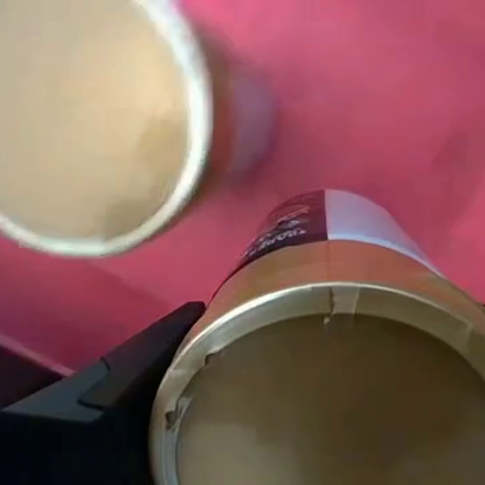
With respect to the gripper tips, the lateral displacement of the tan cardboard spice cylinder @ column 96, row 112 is 5 centimeters left.
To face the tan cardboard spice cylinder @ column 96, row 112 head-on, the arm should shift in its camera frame up.
